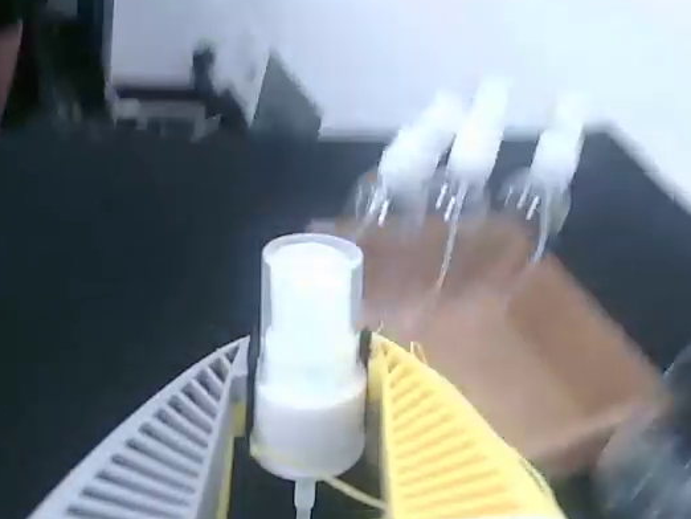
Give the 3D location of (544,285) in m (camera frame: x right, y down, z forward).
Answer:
(0.129, 0.017, 0.393)

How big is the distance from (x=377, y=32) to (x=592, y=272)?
860 millimetres

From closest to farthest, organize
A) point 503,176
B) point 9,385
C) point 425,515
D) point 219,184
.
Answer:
point 425,515 → point 9,385 → point 219,184 → point 503,176

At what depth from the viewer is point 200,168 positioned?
453 millimetres

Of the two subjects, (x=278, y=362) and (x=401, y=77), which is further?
(x=401, y=77)

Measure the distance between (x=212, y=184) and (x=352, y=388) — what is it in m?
0.347

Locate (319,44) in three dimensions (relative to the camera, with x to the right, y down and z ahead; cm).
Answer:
(-6.1, -50.5, 142.9)

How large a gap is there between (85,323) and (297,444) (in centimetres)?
23.8

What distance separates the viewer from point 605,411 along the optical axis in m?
0.351

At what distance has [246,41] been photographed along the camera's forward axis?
1841mm

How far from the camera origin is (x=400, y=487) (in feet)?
0.292

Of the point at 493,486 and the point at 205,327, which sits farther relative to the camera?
the point at 205,327

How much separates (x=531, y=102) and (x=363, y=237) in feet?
2.120

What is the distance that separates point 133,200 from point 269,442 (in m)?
0.322

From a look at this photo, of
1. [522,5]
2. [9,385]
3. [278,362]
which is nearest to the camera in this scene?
[278,362]

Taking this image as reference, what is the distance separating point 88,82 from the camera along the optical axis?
1.971 meters

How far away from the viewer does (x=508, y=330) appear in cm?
40.8

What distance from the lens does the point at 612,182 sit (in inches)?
25.56

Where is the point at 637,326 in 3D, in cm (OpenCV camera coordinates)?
(22.2, 5.1, 46.0)

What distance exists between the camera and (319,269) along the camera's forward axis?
0.115 meters

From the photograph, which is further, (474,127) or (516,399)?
(516,399)

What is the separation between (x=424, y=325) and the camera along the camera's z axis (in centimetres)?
38.5

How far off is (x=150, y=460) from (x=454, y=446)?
0.047 metres
